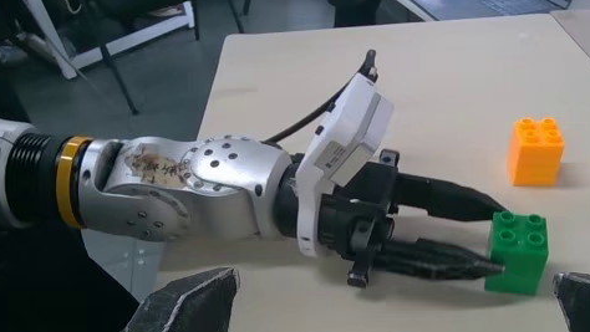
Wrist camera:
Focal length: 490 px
If the robot turned its wrist camera as little as possible so that the green cube at (519, 238) just slipped out of view, would it turn right or left?
Answer:
Left
Trimming the image from the top edge downward, which of the green cube at (519, 238) or the orange-yellow cube at (538, 144) stays visible longer?
Answer:
The green cube
